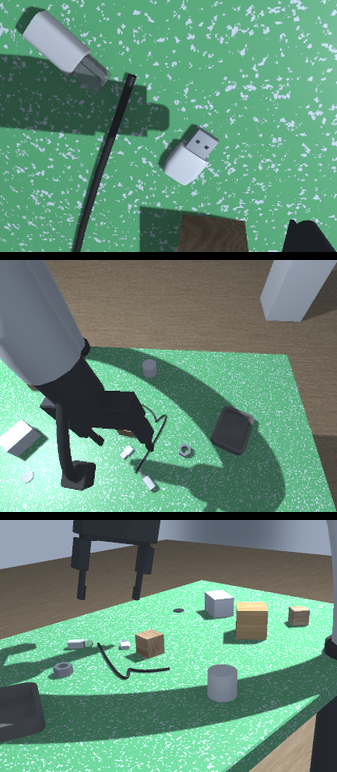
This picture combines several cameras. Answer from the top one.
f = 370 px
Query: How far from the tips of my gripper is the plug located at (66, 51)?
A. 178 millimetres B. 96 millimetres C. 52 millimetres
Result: B
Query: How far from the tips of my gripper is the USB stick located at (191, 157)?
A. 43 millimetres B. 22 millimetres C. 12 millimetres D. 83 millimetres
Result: D
